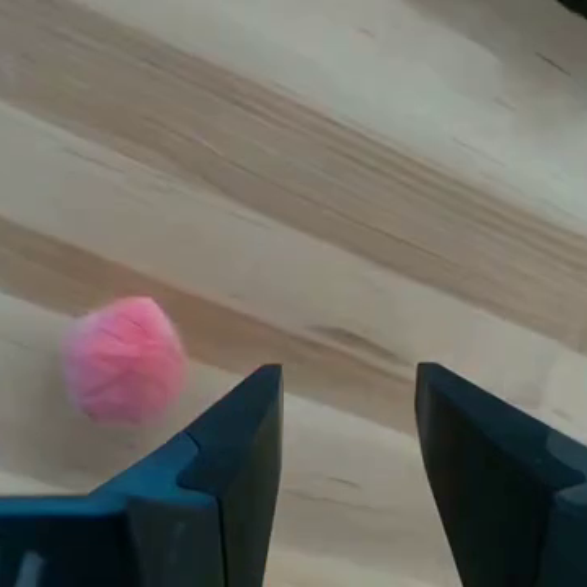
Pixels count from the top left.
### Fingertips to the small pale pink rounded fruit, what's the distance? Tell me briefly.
It measures 5.1 cm.

